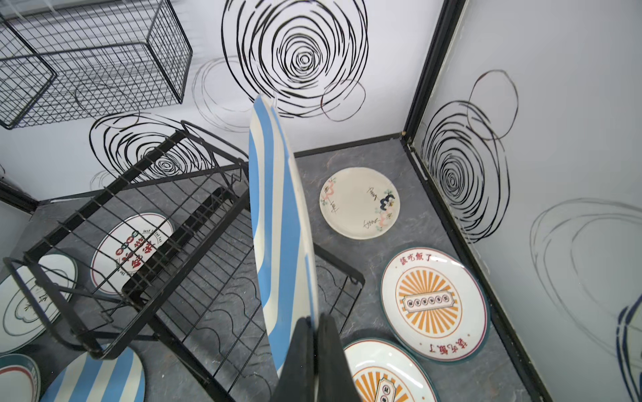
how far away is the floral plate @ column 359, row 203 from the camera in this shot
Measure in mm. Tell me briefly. The camera sees the floral plate @ column 359, row 203 at a depth of 570 millimeters.
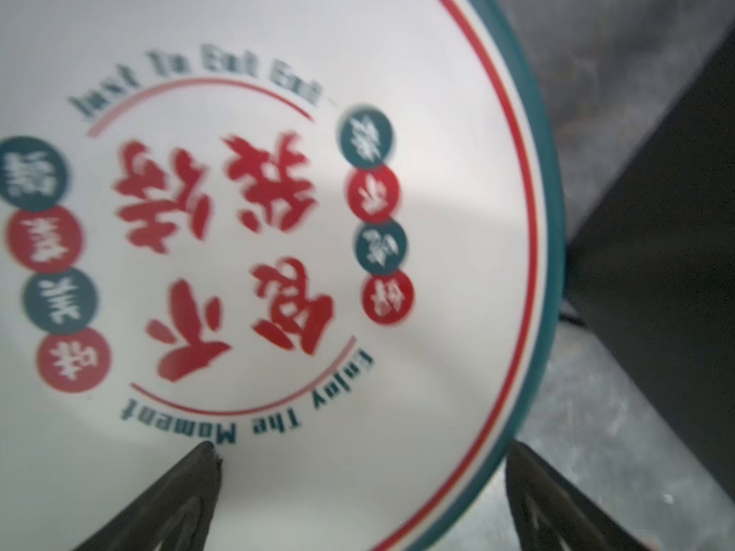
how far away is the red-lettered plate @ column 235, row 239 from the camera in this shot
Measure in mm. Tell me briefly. The camera sees the red-lettered plate @ column 235, row 239 at a depth of 105 millimeters.
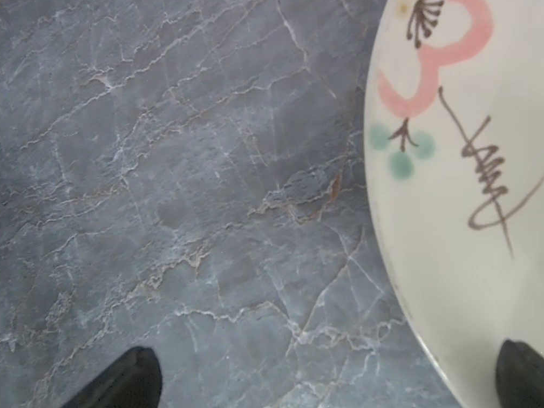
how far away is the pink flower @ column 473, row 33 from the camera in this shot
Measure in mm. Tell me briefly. The camera sees the pink flower @ column 473, row 33 at a depth of 97 millimeters.
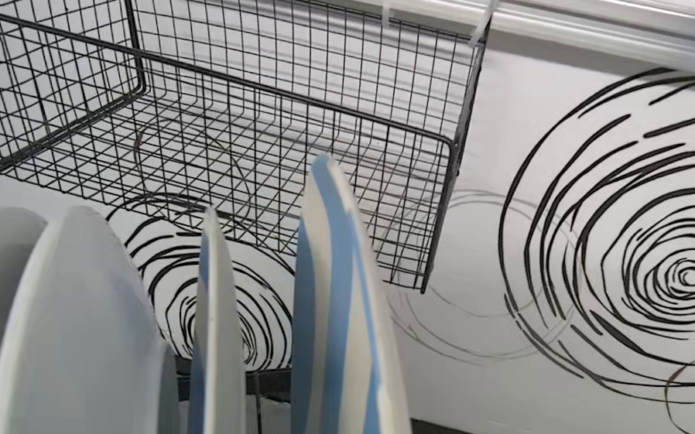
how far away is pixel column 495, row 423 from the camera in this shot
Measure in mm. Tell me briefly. The camera sees pixel column 495, row 423 at a depth of 564 millimeters.
